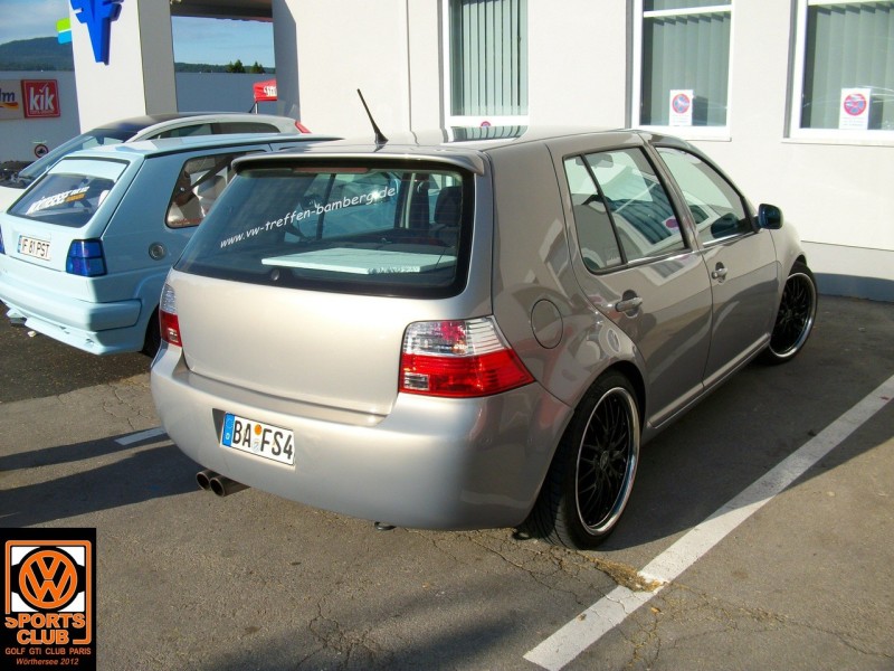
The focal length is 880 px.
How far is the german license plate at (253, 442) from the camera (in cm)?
284.1
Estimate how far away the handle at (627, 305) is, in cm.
295.6
